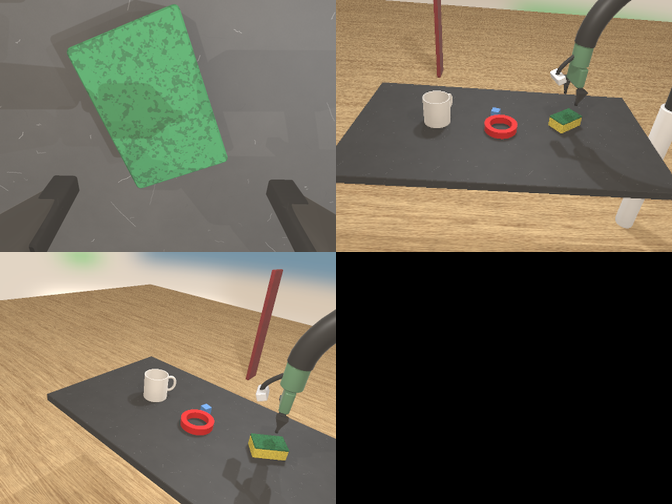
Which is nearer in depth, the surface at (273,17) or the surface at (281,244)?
the surface at (273,17)
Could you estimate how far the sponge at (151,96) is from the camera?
about 14.3 centimeters
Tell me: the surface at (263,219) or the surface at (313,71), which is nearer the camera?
the surface at (313,71)
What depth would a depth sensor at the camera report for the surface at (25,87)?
about 18.1 centimeters
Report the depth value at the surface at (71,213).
about 23.1 centimeters
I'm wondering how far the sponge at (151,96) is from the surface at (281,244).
about 21.6 centimeters
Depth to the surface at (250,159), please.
about 20.8 centimeters
